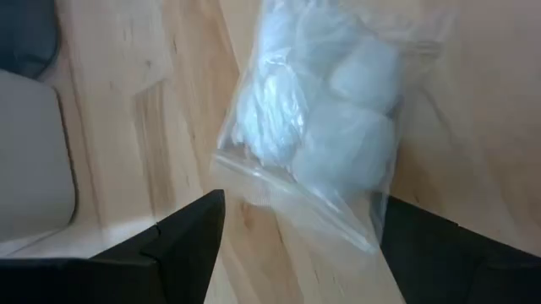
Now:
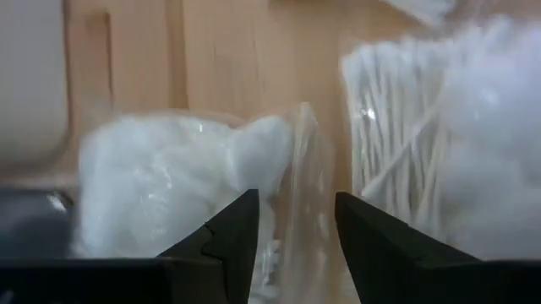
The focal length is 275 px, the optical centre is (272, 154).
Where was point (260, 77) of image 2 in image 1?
out of view
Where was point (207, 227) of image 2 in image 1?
on the gripper
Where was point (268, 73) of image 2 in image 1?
out of view
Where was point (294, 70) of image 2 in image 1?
out of view
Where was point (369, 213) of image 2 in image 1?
on the gripper
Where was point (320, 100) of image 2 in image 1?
out of view
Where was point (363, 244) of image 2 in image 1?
on the gripper
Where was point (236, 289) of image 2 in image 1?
on the gripper
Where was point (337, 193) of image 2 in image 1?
on the gripper
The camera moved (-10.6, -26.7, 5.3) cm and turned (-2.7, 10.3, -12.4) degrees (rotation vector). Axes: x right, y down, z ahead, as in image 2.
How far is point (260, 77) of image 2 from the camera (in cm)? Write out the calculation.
In image 1: out of view, so can't triangulate
Depth ≈ 12.5 cm
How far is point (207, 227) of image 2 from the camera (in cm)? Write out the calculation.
In image 1: it moves with the camera, so can't triangulate
Depth ≈ 7.4 cm
